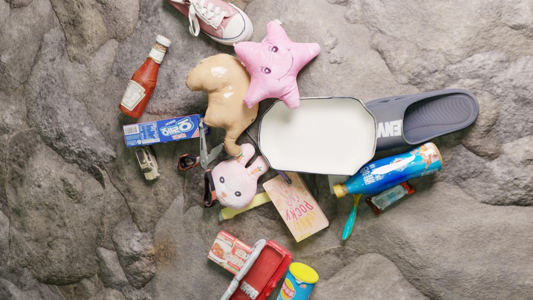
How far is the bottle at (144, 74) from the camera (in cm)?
91.9
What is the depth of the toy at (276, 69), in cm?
80.6
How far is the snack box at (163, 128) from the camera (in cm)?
92.6
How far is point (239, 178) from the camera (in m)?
0.872
